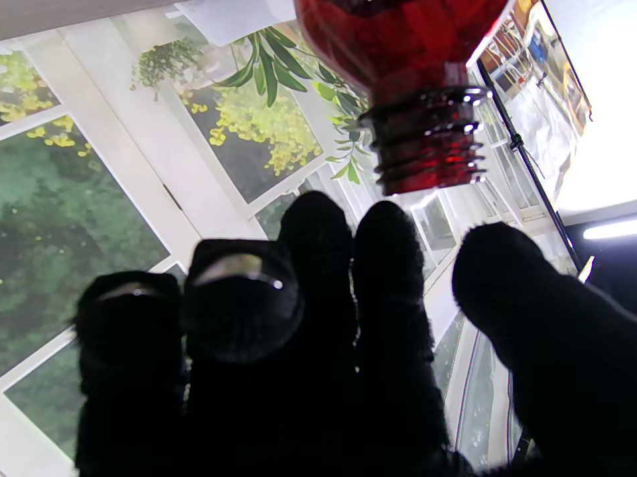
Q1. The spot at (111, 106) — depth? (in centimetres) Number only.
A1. 41.5

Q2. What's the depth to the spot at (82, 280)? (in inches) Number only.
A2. 14.8

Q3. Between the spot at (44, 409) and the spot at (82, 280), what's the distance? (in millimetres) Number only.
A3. 132

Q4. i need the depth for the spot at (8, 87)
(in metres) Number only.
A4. 0.350

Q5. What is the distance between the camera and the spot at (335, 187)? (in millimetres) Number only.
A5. 671

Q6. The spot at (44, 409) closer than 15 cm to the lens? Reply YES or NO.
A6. NO.

